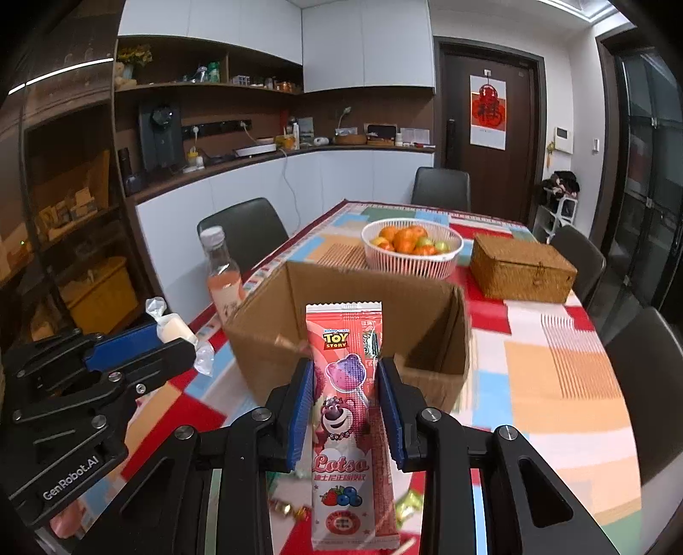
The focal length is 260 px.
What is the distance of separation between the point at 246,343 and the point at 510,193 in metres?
2.561

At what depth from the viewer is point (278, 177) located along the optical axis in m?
1.471

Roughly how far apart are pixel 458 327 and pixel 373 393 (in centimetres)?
19.2

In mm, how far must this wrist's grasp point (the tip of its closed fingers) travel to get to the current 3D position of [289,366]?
122

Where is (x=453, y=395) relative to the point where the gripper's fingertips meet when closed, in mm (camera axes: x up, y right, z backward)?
(-47, 86, -62)

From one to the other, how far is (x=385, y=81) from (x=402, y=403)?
2.086 meters

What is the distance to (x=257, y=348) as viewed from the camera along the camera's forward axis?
9.27 inches

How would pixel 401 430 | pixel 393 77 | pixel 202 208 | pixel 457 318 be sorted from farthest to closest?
pixel 393 77, pixel 202 208, pixel 457 318, pixel 401 430

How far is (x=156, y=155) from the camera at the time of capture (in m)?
0.954

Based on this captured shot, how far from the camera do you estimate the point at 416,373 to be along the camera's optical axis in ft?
0.627

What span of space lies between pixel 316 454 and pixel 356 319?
2.53 inches

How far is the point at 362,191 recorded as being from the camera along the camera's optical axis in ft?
6.502

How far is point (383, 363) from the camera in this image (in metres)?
0.108

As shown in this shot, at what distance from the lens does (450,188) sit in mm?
1521

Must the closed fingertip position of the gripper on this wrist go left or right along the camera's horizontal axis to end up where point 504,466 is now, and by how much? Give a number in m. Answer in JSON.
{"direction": "right", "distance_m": 0.040}

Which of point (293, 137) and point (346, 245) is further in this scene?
point (293, 137)

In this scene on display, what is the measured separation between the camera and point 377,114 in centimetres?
183.0

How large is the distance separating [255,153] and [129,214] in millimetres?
815

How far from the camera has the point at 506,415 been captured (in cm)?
29.1

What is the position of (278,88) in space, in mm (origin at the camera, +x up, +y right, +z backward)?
(1701, -552, -1631)

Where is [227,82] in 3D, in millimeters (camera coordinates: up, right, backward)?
(1247, -696, -1056)

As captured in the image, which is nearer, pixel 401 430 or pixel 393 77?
pixel 401 430

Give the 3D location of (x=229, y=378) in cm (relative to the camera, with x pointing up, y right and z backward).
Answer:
(-13.3, -18.3, -37.0)

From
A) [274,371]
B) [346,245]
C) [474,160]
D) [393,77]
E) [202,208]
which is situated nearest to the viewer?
[274,371]

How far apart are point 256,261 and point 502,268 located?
0.815m

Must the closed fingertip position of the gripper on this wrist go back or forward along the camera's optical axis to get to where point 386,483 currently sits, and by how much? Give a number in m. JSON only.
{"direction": "back", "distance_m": 0.041}

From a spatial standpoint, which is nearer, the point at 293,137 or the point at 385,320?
the point at 385,320
